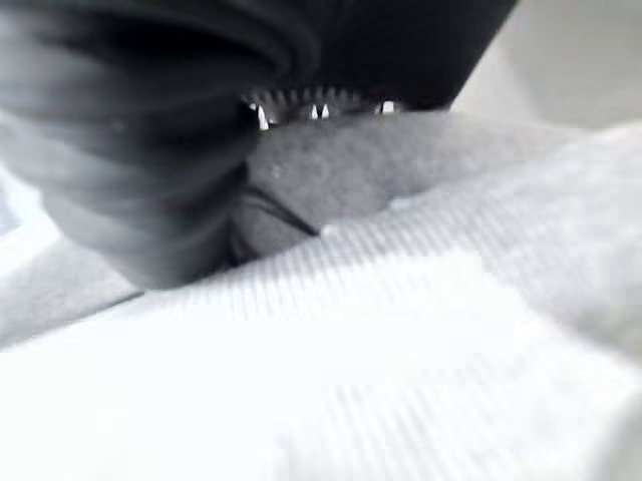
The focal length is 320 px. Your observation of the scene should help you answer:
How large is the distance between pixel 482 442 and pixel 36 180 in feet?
0.336

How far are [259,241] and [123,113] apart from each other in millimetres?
44

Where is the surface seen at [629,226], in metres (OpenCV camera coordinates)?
(0.081, -0.007, 0.078)

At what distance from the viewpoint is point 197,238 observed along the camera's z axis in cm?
7.6

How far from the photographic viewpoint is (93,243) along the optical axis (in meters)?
0.072

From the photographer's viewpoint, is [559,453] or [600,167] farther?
[600,167]

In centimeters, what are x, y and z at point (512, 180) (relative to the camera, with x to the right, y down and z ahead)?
(5.8, -2.1, 8.9)

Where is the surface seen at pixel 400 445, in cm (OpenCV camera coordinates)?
(2.0, 3.9, 6.6)

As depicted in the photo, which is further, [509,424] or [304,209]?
[304,209]

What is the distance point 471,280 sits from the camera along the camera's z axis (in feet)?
0.262

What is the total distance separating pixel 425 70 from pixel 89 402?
0.387 feet

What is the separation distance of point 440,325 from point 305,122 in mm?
69

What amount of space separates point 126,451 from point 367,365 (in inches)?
2.26

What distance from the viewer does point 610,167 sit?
8.5 cm

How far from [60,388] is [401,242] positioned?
96 millimetres

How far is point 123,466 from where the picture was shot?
6.9 centimetres

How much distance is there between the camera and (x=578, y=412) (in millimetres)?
66

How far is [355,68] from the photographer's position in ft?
0.253

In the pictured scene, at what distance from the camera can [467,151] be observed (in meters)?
0.093

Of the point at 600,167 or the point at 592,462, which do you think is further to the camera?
the point at 600,167

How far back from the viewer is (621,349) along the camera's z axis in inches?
2.85
